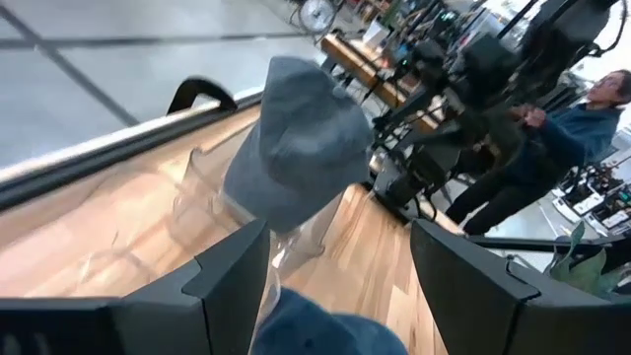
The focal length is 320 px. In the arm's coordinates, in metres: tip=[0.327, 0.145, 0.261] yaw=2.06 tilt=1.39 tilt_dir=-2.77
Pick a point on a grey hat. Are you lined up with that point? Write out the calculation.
Grey hat: at (301, 158)
Where the gripper would land if lowered vertically: below the image
Error right in the image ≈ 0.033 m
Error up in the image ≈ 0.257 m
Image right, in the arm's axes = (cos(yaw), sin(yaw)) = (cos(2.06), sin(2.06)) = (-0.470, 0.883)
Image up, in the arm's axes = (-sin(yaw), cos(yaw)) = (-0.883, -0.470)
Move = error right * image right + error up * image up = 0.033 * (-0.470, 0.883) + 0.257 * (-0.883, -0.470) = (-0.242, -0.092) m
Goal = tip + move = (0.327, 0.145) + (-0.242, -0.092) = (0.085, 0.053) m
Length of the move = sqrt((-0.242)^2 + (-0.092)^2) = 0.259 m
Lined up (within 0.02 m)? 0.259 >= 0.02, so no
